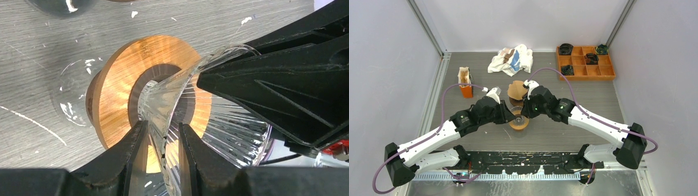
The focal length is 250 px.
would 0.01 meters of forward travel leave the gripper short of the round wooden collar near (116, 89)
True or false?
True
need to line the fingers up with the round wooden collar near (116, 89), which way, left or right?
Left
